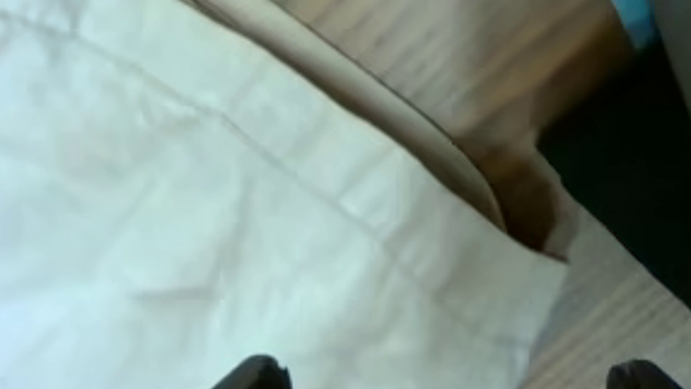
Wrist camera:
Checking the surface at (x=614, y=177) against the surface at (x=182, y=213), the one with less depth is the surface at (x=614, y=177).
